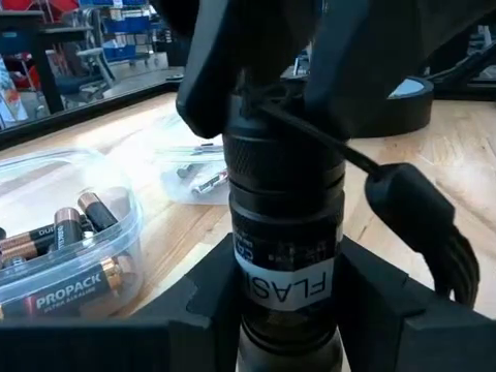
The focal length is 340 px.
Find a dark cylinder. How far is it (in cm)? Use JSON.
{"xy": [285, 169], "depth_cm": 6.8}
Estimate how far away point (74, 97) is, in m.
2.846
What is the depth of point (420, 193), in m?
0.065
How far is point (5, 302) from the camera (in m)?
0.136
